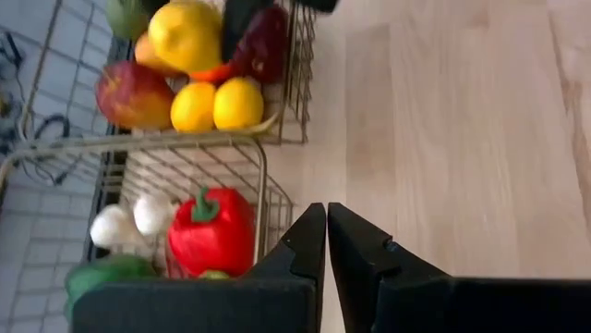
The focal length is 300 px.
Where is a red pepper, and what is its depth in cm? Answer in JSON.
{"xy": [212, 229], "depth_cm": 25.6}
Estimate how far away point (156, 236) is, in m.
0.349
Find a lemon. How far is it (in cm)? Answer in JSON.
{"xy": [238, 105], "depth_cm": 30.7}
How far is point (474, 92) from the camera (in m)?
0.278
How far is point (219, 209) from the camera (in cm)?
26.7
